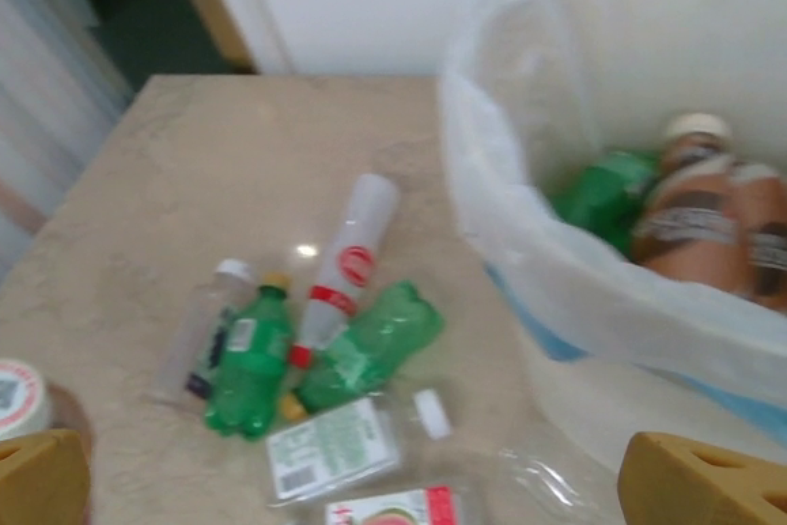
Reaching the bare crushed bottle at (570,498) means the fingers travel sixteen centimetres to the right, twenty-six centimetres down and twenty-one centimetres forward.
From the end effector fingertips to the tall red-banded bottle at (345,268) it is forty-one centimetres.
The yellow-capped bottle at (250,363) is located thirty-nine centimetres from the end effector's fingertips.
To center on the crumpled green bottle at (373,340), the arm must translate right.
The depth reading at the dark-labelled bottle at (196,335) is fifty centimetres.
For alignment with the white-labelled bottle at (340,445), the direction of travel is left.
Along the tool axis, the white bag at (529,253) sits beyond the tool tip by ten centimetres.
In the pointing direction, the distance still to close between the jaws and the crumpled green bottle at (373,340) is thirty centimetres.
